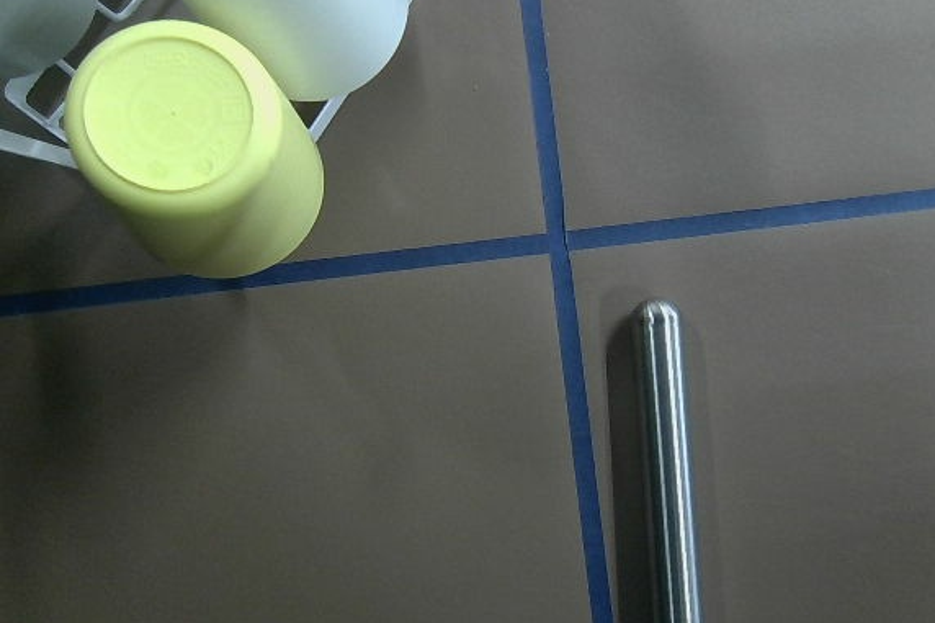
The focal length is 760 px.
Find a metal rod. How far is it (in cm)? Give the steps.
Pixel: (659, 339)
Opposite edges: (650, 485), (691, 482)
Size in the image = sqrt((691 - 650)**2 + (485 - 482)**2) = 41 px
Real size ~ 1.9 cm
Depth = focal length * real size / size in the image = 760 * 1.9 / 41 = 35.2 cm
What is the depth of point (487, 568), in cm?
36.4
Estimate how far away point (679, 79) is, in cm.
37.1
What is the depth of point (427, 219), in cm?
36.8
